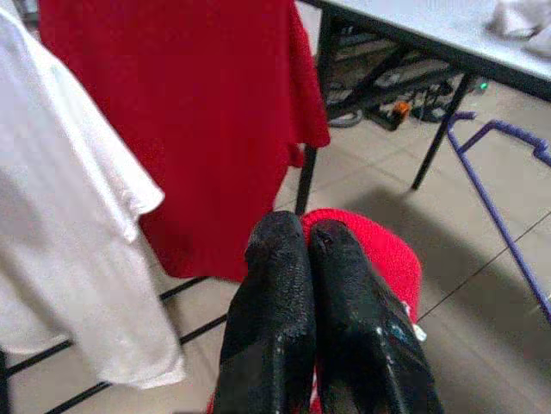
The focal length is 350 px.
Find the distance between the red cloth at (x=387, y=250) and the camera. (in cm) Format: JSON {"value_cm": 12.0}
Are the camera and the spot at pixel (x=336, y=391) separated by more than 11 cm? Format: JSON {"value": false}
